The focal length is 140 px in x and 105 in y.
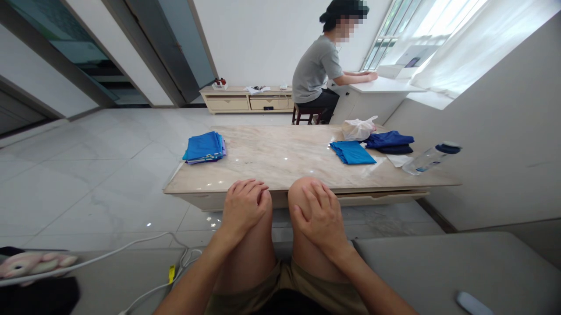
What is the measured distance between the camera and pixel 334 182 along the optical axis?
1.989 ft

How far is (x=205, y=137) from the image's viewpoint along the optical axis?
0.767 metres

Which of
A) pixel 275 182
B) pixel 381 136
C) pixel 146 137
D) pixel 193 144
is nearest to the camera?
pixel 275 182

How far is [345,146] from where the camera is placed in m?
0.793

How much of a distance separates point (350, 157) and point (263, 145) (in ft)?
1.632

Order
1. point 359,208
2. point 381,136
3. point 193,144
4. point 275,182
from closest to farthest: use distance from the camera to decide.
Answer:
point 275,182 < point 193,144 < point 381,136 < point 359,208

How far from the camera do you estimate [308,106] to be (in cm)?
132.2

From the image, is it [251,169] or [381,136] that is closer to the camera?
[251,169]

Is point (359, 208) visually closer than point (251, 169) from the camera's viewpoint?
No

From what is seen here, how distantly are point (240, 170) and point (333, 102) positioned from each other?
1.281 metres

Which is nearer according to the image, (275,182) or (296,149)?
(275,182)

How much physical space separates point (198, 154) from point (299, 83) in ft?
3.664

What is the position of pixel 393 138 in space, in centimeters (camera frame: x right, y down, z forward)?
(68.6, -15.7, 80.8)

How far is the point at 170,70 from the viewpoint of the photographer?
7.051 feet

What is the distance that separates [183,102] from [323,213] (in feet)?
10.927

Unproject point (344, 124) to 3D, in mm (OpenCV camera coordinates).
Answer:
(407, -271, 835)

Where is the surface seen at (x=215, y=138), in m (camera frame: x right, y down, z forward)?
(-0.350, -0.146, 0.765)

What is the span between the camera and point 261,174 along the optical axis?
25.47 inches

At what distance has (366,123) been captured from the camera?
792 mm

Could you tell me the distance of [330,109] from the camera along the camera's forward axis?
1423 millimetres

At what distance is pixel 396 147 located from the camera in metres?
0.788

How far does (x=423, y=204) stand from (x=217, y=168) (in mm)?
1399

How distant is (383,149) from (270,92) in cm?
179.2
